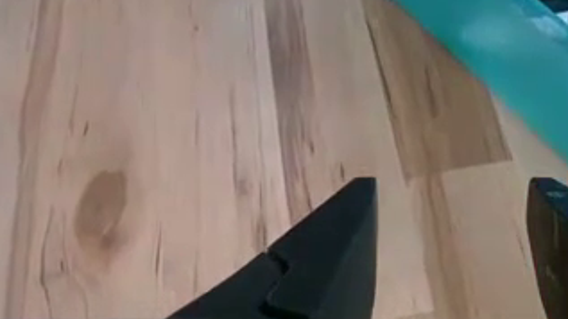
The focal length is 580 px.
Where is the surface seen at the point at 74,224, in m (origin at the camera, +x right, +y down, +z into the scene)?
(-0.072, 0.022, 0.228)

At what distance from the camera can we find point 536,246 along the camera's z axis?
0.310 ft

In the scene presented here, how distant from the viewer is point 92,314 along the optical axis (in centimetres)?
21.1

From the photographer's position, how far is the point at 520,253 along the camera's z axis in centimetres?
19.9

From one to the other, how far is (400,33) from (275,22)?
0.185 feet

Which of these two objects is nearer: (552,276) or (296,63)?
(552,276)

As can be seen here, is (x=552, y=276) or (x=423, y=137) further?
(x=423, y=137)

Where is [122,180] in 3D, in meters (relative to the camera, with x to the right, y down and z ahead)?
(-0.058, 0.007, 0.234)

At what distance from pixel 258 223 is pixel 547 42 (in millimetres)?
119

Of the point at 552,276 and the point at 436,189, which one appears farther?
the point at 436,189

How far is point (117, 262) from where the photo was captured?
219mm

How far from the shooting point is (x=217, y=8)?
0.884 feet

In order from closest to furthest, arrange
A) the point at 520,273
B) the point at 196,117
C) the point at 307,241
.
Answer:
the point at 307,241 → the point at 520,273 → the point at 196,117

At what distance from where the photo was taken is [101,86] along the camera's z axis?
255 mm

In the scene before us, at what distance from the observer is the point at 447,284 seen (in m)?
0.199

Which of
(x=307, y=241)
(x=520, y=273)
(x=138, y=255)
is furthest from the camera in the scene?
(x=138, y=255)

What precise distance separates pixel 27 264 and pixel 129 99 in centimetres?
7.0

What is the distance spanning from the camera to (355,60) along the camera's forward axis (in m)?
0.247

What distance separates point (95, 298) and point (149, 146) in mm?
58

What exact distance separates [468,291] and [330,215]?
4.97 inches

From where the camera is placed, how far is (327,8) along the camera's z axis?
263 millimetres

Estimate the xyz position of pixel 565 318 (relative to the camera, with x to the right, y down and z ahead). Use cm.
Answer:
(4.2, 2.4, 8.4)

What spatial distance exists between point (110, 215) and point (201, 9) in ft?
0.328
